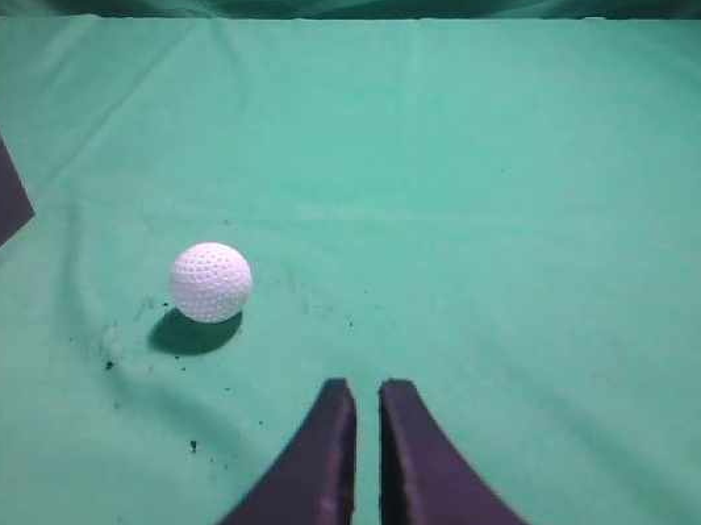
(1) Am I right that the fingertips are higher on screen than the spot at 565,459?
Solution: Yes.
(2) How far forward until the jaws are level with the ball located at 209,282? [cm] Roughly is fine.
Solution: Looks like 17 centimetres.
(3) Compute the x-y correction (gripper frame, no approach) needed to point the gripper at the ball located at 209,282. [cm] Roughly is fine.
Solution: The gripper should go 7 centimetres left and 7 centimetres down.
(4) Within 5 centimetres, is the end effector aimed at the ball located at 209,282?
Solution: No.
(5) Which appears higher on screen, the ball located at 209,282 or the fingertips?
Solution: The ball located at 209,282 is higher in the image.
